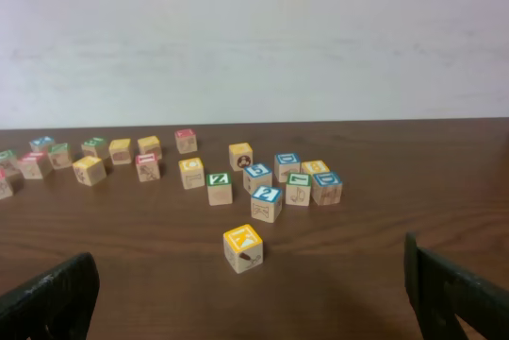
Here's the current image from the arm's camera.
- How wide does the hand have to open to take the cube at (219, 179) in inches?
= 1.2
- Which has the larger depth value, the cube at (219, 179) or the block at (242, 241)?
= cube
